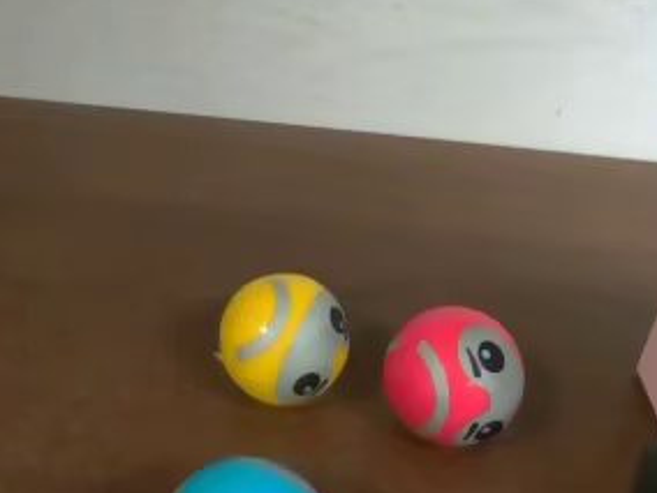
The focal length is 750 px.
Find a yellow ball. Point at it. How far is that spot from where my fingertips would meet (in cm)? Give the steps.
Where the fingertips would meet: at (274, 487), depth ≈ 9.5 cm
Yellow ball: at (285, 334), depth ≈ 32.1 cm
Ahead = object depth - fingertip depth = 32.1 - 9.5 = 22.6 cm
Right of the fingertips ≈ 0.3 cm
Down from the fingertips ≈ 1.4 cm
Distance = √(ahead² + right² + down²) = √(22.6² + 0.3² + 1.4²) = 22.6 cm
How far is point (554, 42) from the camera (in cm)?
59.1
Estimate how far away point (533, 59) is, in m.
0.600
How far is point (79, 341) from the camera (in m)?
0.384
